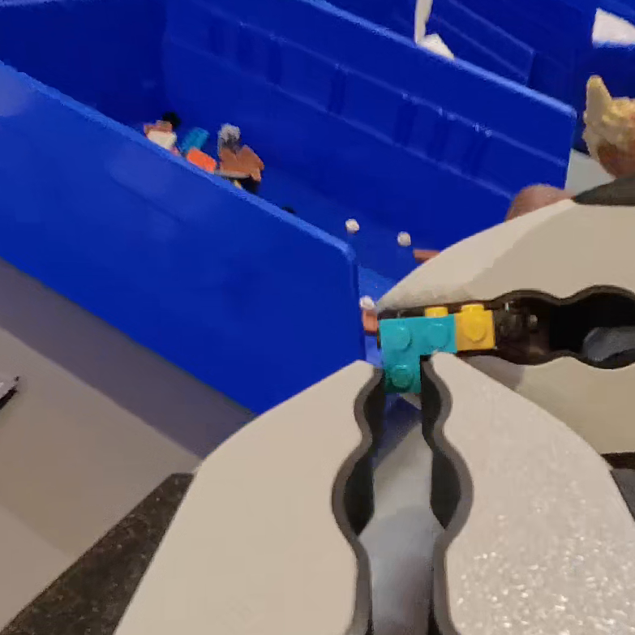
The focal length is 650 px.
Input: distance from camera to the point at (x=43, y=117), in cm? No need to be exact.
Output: 25 cm
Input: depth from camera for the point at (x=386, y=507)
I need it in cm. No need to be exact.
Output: 25 cm
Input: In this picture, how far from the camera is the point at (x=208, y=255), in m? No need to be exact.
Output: 0.24 m
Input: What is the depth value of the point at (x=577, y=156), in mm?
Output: 587 mm
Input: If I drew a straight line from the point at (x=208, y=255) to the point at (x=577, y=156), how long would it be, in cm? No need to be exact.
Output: 46 cm
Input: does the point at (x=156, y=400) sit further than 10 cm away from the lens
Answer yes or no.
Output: yes
